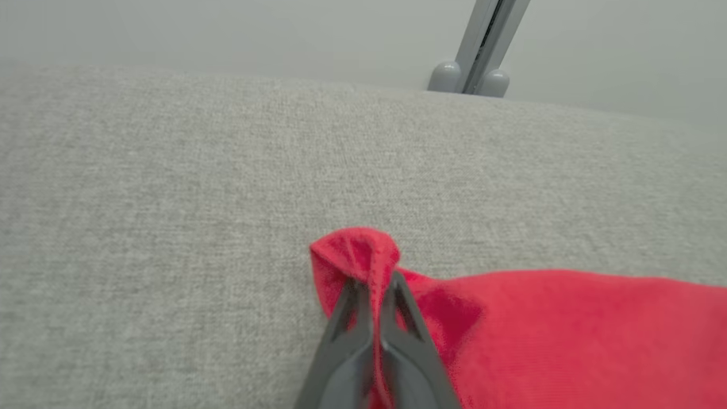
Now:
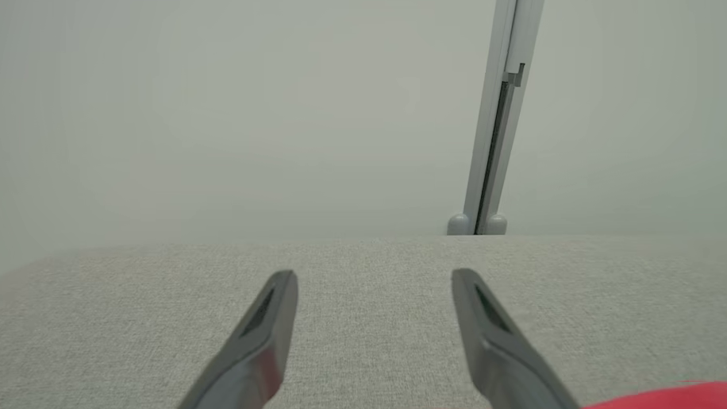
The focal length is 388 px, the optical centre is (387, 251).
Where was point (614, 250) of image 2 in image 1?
[726, 164]
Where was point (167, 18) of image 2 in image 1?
out of view
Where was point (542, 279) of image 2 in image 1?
[661, 214]
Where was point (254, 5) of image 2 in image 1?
out of view
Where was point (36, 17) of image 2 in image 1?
out of view
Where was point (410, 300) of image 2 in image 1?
[443, 258]
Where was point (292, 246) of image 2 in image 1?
[165, 86]
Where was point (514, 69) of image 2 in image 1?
out of view
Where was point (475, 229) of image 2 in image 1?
[458, 90]
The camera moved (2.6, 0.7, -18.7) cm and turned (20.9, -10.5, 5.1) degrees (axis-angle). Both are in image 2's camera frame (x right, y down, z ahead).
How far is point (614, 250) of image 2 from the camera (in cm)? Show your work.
In image 1: (726, 164)
Lens distortion: too large to triangulate
Depth ~ 39.6 cm
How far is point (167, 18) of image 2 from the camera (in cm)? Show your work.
In image 1: out of view, so can't triangulate
Depth ~ 55.5 cm
